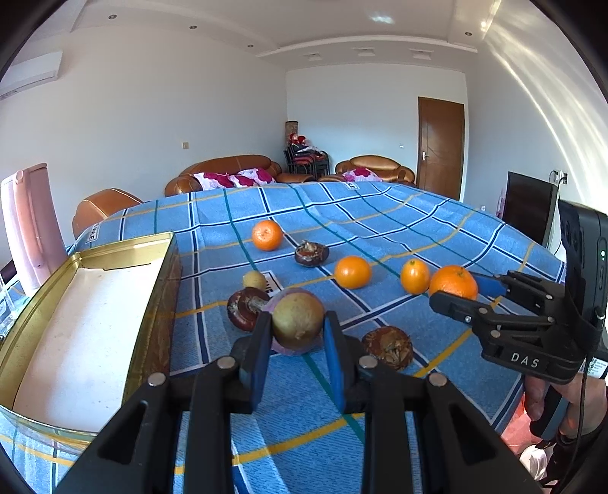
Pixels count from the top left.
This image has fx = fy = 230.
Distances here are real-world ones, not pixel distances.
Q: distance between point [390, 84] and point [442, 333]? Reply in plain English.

The real-world distance between point [390, 84] and point [442, 333] is approximately 461.5 cm.

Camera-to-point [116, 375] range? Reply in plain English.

Measured from the camera, point [116, 375] is 12.8 cm away.

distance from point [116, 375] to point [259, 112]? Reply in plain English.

The straight-line distance between point [116, 375] and point [259, 112] is 424.5 cm.

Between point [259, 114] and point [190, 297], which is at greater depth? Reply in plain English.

Between point [259, 114] and point [190, 297], the more distant from the lens is point [259, 114].

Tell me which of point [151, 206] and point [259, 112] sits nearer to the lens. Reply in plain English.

Of point [151, 206] and point [259, 112], the shallower in depth is point [151, 206].

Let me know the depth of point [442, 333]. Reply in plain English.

The photo places point [442, 333] at a depth of 17.8 cm.

